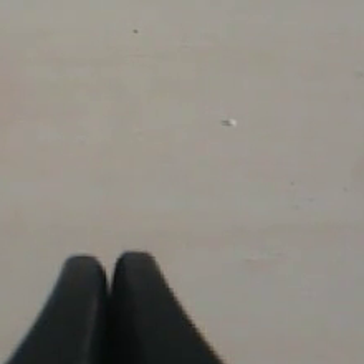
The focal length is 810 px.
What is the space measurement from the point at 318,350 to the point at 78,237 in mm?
109

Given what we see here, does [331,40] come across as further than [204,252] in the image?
Yes

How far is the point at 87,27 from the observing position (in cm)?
48.1

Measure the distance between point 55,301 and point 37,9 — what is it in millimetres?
422

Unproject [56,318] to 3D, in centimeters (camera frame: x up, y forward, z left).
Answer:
(-1.6, 9.6, 1.5)

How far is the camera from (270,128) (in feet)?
1.35

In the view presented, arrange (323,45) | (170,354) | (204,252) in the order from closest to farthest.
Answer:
(170,354)
(204,252)
(323,45)

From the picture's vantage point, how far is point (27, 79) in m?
0.44

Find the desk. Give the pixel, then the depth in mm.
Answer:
[248, 63], 453 mm

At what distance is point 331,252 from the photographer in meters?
0.35

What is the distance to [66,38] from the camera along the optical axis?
47.2 cm

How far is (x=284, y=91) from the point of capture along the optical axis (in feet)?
1.42

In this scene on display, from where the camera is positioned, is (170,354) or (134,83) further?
(134,83)

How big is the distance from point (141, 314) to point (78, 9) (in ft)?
1.38

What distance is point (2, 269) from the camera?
341mm

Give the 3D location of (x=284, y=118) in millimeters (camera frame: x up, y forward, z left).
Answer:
(32, 417, -51)

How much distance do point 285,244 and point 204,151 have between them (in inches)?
2.66

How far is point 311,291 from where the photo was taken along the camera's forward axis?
1.100 ft
